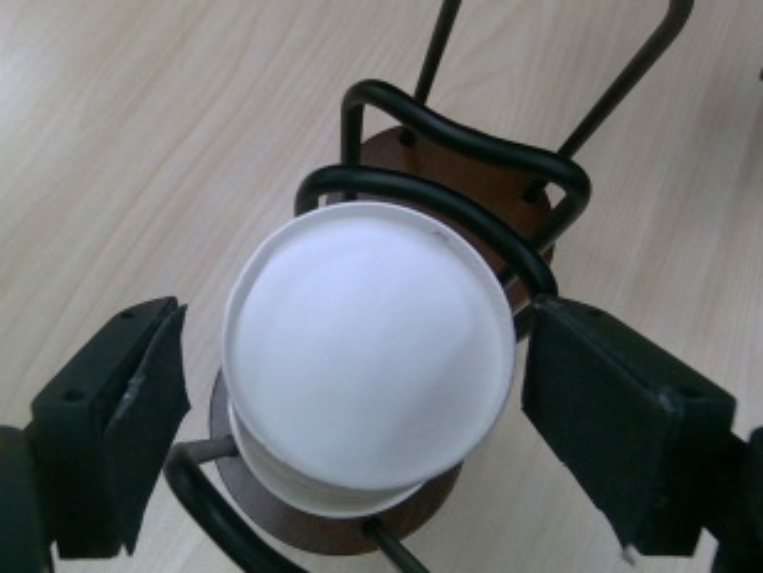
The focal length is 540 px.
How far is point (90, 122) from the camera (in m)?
0.280
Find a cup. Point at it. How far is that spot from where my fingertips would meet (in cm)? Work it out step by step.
Where the fingertips would meet: at (350, 332), depth ≈ 11.4 cm
Cup: at (366, 347), depth ≈ 10.3 cm
Forward = object depth - fingertip depth = 10.3 - 11.4 = -1.1 cm
Right of the fingertips ≈ 0.2 cm
Down from the fingertips ≈ 0.2 cm
Straight-line distance = sqrt(forward^2 + right^2 + down^2) = sqrt((-1.1)^2 + 0.2^2 + 0.2^2) = 1.1 cm
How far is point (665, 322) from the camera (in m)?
0.244
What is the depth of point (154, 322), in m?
0.091
